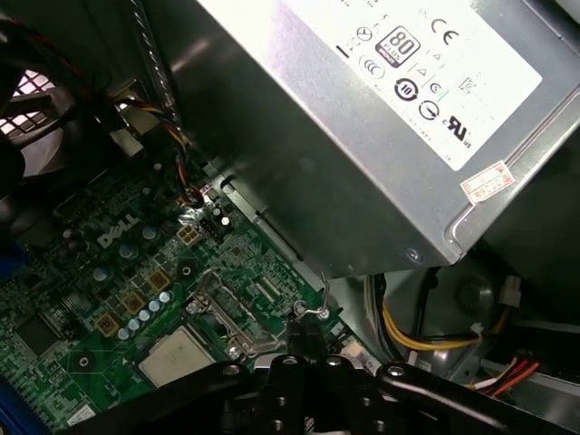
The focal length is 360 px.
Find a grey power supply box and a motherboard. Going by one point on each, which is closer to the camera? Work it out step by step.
Grey power supply box: at (390, 122), depth ≈ 9.4 cm
Motherboard: at (149, 289), depth ≈ 21.2 cm
Depths: 9.4 < 21.2
Answer: grey power supply box
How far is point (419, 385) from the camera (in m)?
0.098
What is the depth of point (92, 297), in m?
0.208
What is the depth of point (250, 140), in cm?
14.4
